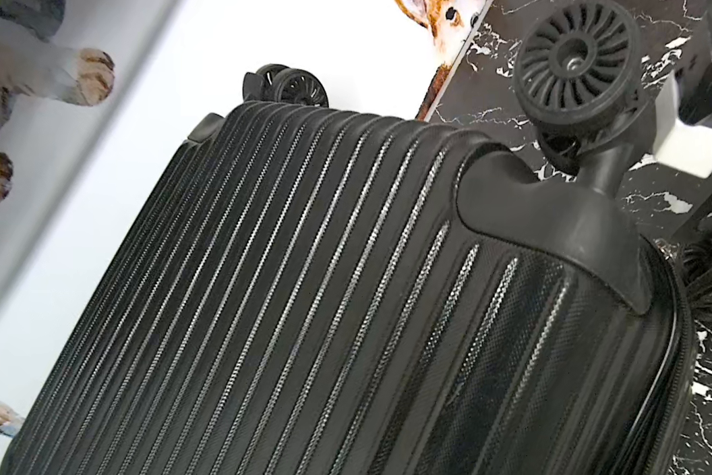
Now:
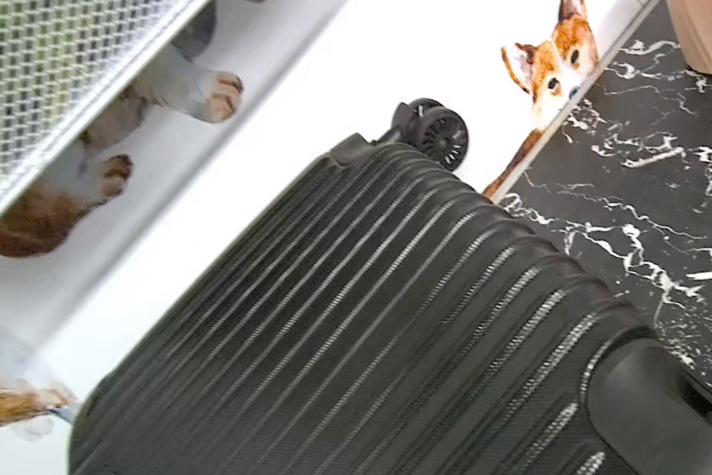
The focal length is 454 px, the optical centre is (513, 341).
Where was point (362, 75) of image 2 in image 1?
[242, 32]
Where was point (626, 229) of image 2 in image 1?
hidden
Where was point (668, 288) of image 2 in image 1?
hidden
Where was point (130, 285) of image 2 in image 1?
[43, 288]
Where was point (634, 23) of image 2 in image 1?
out of view
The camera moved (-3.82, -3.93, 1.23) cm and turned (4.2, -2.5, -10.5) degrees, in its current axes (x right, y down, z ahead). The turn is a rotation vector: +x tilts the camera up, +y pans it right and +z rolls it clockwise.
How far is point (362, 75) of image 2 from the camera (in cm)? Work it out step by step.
In image 1: (242, 32)
Lens distortion: small, but non-square pixels can throw off triangulation
Estimated depth ≈ 46.9 cm
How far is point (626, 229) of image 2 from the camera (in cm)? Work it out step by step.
In image 1: hidden, so can't triangulate
Estimated depth ≈ 46.5 cm
